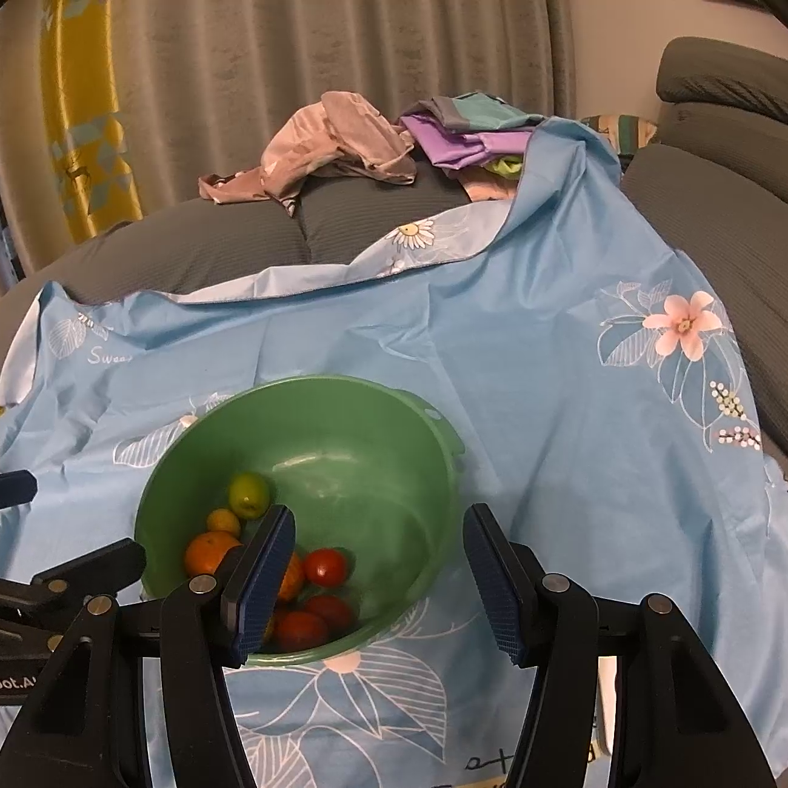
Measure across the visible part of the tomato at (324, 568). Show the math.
Actual size ~ 3.1 cm
Edge pixels: (303, 568), (350, 568)
Size in the image = 350 - 303 = 47 px
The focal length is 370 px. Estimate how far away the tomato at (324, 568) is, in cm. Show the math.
Depth = focal length * actual size / size in the image = 370 * 3.1 / 47 = 24.4 cm
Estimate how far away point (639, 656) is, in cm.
5.2
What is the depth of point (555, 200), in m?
0.444
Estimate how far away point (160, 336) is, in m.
0.523
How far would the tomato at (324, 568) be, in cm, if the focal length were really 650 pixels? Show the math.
Depth = focal length * actual size / size in the image = 650 * 3.1 / 47 = 42.9 cm
